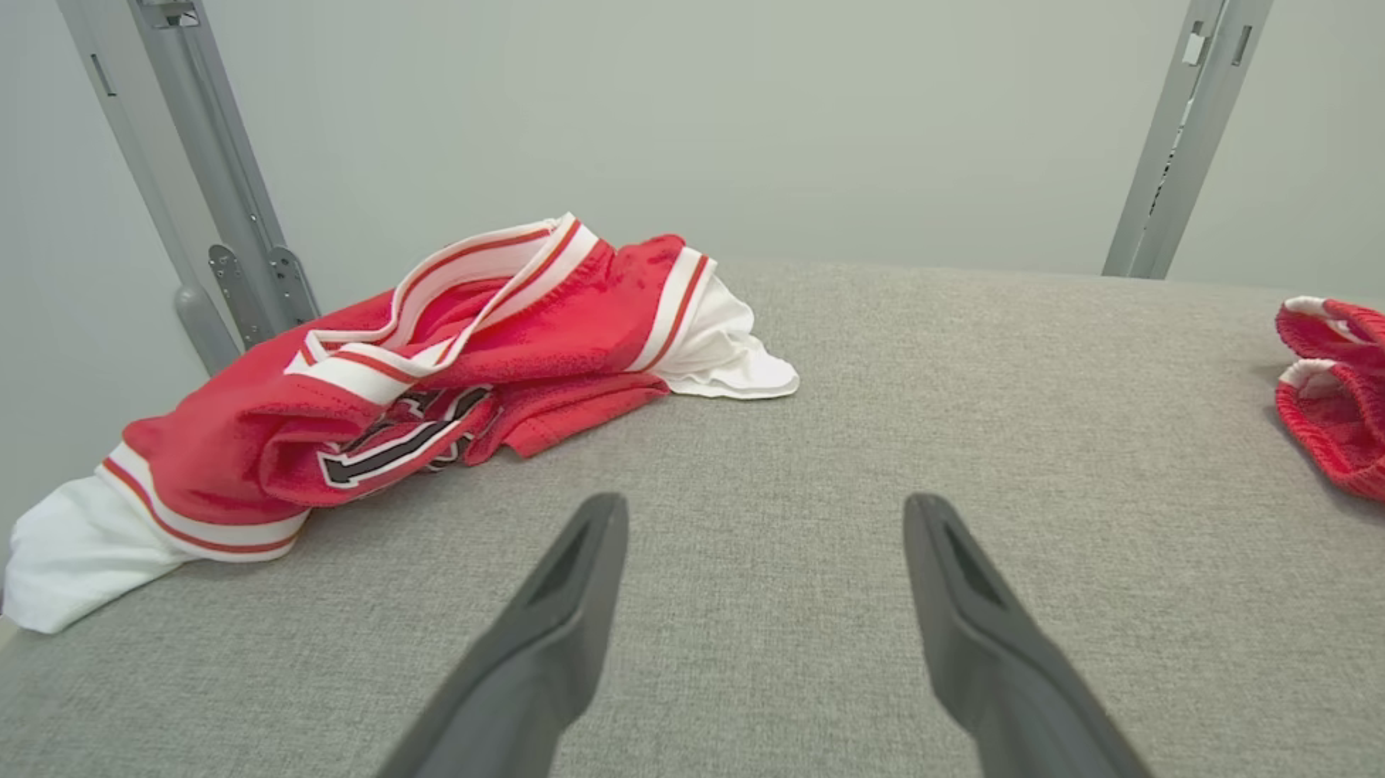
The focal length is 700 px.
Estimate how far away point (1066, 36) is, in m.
0.648
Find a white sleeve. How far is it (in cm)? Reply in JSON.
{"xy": [91, 547], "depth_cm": 24.5}
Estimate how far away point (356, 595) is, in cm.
23.8
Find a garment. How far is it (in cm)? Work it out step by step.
Location: (545, 328)
Edges: (32, 508), (722, 285)
Size in the image = √((722 − 32)² + (508 − 285)²) = 725 px
Physical size ≈ 29.7 cm
Depth = focal length × physical size / size in the image = 700 × 29.7 / 725 = 28.7 cm
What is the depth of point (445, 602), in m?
0.234
